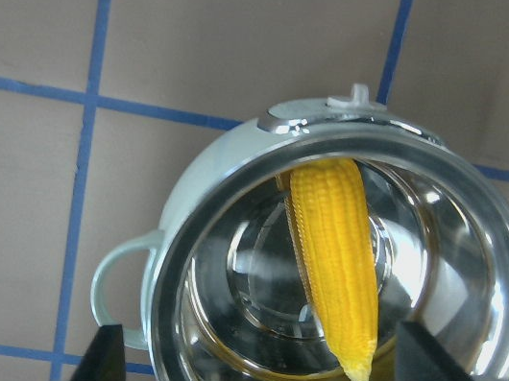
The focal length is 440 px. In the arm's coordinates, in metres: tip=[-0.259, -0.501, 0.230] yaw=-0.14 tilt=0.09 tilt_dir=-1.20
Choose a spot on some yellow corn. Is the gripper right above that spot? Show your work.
Yellow corn: at (327, 201)
Going straight down, the gripper lands at: (223, 190)
Offset right in the picture ≈ 0.064 m
Offset up in the picture ≈ 0.014 m, after correcting for the viewing angle (in raw pixels, the point is below the landing spot)
Picture right, in the arm's axes = (cos(yaw), sin(yaw)) = (cos(-0.14), sin(-0.14)) = (0.990, -0.140)
Picture up, in the arm's axes = (-sin(yaw), cos(yaw)) = (0.140, 0.990)
Move = offset right × picture right + offset up × picture up = 0.064 × (0.990, -0.140) + 0.014 × (0.140, 0.990) = (0.065, 0.005) m
New position = tip + move = (-0.259, -0.501) + (0.065, 0.005) = (-0.194, -0.496) m
Length of the move = √(0.065² + 0.005²) = 0.065 m
Lined up (within 0.02 m)? 0.065 ≥ 0.02, so no
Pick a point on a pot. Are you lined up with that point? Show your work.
Pot: at (229, 332)
Going straight down, the gripper lands at: (223, 190)
Offset right in the picture ≈ 0.000 m
Offset up in the picture ≈ -0.103 m
Picture right, in the arm's axes = (cos(yaw), sin(yaw)) = (cos(-0.14), sin(-0.14)) = (0.990, -0.140)
Picture up, in the arm's axes = (-sin(yaw), cos(yaw)) = (0.140, 0.990)
Move = offset right × picture right + offset up × picture up = 0.000 × (0.990, -0.140) + (-0.103) × (0.140, 0.990) = (-0.014, -0.102) m
New position = tip + move = (-0.259, -0.501) + (-0.014, -0.102) = (-0.273, -0.603) m
Length of the move = √((-0.014)² + (-0.102)²) = 0.103 m
Lined up (within 0.02 m)? 0.103 ≥ 0.02, so no
